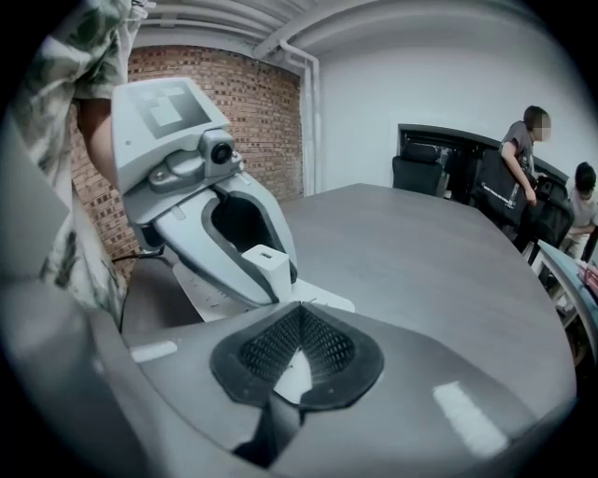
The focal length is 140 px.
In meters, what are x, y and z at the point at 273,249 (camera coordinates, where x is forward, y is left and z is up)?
(0.116, 0.023, -0.012)

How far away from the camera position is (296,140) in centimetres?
174.6

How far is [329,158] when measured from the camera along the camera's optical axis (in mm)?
1596

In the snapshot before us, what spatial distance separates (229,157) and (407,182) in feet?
4.737

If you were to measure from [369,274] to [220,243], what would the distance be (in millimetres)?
173

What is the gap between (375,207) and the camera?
16.03 inches

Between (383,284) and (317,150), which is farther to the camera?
(317,150)

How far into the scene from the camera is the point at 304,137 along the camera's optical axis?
68.81 inches

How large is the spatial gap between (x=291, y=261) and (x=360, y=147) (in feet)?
5.470

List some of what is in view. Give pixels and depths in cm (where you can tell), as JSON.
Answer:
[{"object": "grey tabletop", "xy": [420, 270], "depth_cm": 16.4}, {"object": "white power strip", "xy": [318, 298]}]

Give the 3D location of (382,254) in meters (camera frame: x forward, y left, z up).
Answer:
(0.204, -0.130, -0.031)

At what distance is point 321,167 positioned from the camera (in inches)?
65.85

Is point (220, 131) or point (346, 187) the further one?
point (346, 187)

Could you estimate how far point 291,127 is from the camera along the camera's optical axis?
160.5 cm

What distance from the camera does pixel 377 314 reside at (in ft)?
0.398

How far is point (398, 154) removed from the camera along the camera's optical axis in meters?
1.099

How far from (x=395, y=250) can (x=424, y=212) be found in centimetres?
31.2

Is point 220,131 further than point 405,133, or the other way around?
point 405,133
